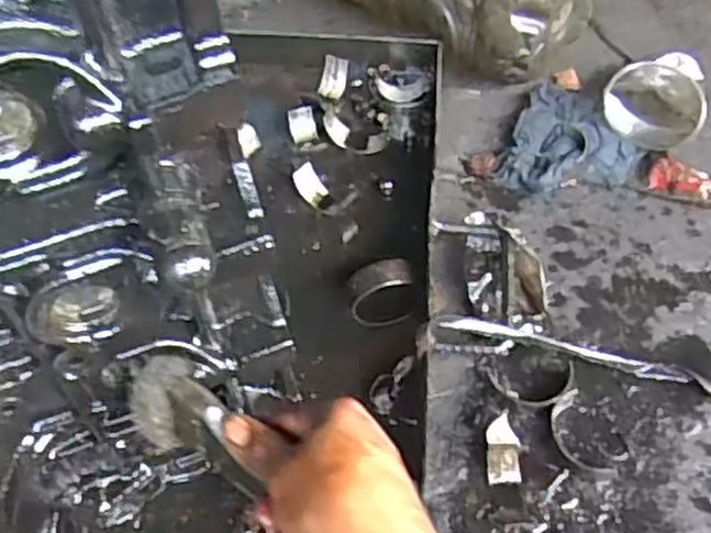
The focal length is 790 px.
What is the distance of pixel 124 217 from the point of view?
37.2cm

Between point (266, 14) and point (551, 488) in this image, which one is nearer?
point (551, 488)

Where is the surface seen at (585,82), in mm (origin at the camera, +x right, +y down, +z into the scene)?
(266, -213, 915)

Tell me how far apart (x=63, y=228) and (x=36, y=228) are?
1.2 cm

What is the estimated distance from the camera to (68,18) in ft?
0.943

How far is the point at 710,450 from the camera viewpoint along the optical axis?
25.14 inches

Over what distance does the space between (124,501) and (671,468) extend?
1.396 ft

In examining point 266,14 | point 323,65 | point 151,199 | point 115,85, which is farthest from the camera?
point 266,14

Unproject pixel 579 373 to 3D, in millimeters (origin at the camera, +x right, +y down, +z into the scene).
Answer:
(192, 91, 682)

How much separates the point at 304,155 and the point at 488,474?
378 millimetres

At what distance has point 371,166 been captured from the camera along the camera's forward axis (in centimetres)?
81.6

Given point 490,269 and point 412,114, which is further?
point 412,114

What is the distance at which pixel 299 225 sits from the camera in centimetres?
76.4

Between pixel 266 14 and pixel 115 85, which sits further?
pixel 266 14

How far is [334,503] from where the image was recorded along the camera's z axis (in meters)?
0.352

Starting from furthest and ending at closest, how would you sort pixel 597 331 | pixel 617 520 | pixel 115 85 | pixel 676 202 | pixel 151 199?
pixel 676 202 → pixel 597 331 → pixel 617 520 → pixel 151 199 → pixel 115 85

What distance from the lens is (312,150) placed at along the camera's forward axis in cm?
82.6

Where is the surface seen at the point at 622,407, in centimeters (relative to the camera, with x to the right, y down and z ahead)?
(22.2, 11.7, 66.3)

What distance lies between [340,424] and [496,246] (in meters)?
0.375

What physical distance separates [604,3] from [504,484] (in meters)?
0.689

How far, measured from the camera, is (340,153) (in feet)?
2.705

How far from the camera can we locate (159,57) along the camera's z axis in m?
0.303

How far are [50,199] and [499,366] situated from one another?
42.9cm
